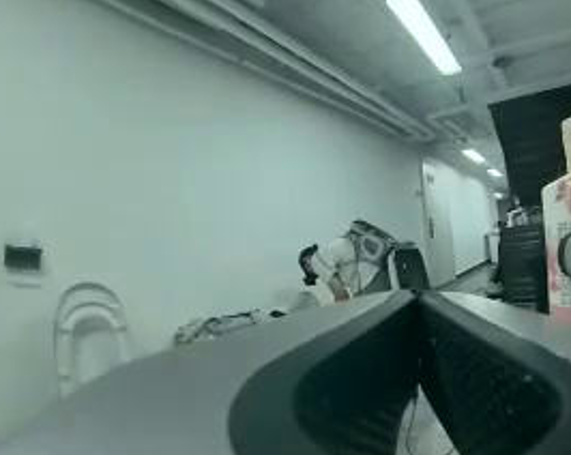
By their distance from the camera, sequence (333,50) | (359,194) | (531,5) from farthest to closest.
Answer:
(359,194) > (333,50) > (531,5)

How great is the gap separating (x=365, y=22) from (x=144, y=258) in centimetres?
237.6

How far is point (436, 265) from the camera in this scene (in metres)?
4.84

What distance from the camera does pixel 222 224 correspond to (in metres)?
2.47

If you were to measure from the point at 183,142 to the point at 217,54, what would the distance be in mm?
758

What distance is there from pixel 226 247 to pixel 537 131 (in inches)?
160.67

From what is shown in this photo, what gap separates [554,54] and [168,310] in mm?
4149

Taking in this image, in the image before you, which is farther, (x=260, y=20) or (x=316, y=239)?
(x=316, y=239)

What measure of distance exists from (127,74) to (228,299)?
1.61 m

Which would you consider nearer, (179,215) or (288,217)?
(179,215)

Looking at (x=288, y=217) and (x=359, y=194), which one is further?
(x=359, y=194)

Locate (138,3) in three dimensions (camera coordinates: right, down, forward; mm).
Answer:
(-1088, -1360, 1898)

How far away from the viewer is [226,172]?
248.8 centimetres

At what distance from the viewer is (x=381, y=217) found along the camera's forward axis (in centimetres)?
381.1

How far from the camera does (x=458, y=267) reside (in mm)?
5345

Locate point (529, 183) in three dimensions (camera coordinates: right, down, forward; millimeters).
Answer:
(3419, -472, 3750)

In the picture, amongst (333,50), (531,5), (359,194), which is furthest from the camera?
(359,194)

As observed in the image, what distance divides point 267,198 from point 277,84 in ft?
3.36

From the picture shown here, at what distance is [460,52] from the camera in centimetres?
251.5

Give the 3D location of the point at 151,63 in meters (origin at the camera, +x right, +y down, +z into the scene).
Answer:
(-0.951, -1.005, 2.058)

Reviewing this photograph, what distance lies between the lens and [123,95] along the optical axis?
196.2 cm

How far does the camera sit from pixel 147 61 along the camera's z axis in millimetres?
2041

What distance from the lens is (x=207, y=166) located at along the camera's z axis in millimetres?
2386
